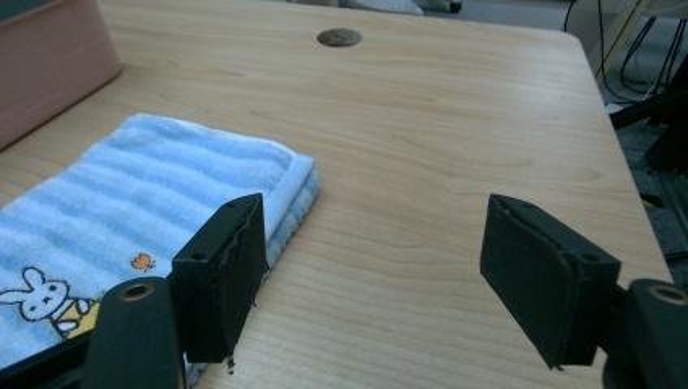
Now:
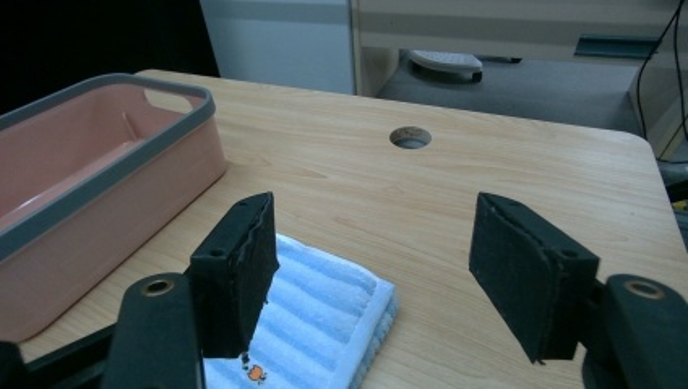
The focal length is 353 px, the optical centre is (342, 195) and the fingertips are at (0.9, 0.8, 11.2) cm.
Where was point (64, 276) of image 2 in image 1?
out of view
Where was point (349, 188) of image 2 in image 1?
[269, 84]
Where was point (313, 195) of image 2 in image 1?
[227, 92]
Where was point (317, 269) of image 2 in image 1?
[224, 152]
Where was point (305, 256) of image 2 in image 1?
[211, 141]
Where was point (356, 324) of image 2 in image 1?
[266, 198]
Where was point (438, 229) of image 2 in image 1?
[368, 116]
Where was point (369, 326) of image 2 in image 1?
[282, 200]
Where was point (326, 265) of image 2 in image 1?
[235, 145]
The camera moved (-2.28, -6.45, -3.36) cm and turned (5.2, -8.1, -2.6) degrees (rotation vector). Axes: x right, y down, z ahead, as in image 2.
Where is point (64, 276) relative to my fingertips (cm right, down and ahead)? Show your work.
Same point in image 1: out of view, so can't triangulate
Depth by eye ~ 26.1 cm
Right of the camera ~ -20.8 cm
Down from the camera ~ 6.1 cm
Offset = (right, down, depth) - fingertips = (-20.8, 6.1, 26.1) - (0.9, 0.8, 11.2) = (-21.7, 5.3, 14.9) cm
Would the fingertips close on that exact spot? no
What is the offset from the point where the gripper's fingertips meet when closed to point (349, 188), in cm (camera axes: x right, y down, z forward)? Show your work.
Same point in image 1: (269, 84)
Lens distortion: small
With the camera's turn undone = (269, 84) rotated by (-5.2, 8.1, 2.6) degrees = (325, 118)
Shift in y = 118 - 188 = -70 px
Pixels from centre = 118 - 195 = -77 px
Depth = (focal length * move down - pixels from centre * move ahead) / shift = (353 * (-6.45) - (-77) * (-3.36)) / (-70) = (-2276.85 - 258.72) / (-70) = -2535.57 / (-70) = 36.2 cm
Right of the camera = (x - centre x) * depth / focal length = (349 - 342) * 36.2 / 353 = 0.7 cm
Down from the camera = (y - centre y) * depth / focal length = (188 - 195) * 36.2 / 353 = -0.7 cm
Offset = (right, down, depth) - fingertips = (0.7, -0.7, 36.2) - (0.9, 0.8, 11.2) = (-0.2, -1.5, 25.0) cm
Would the fingertips close on that exact spot? no
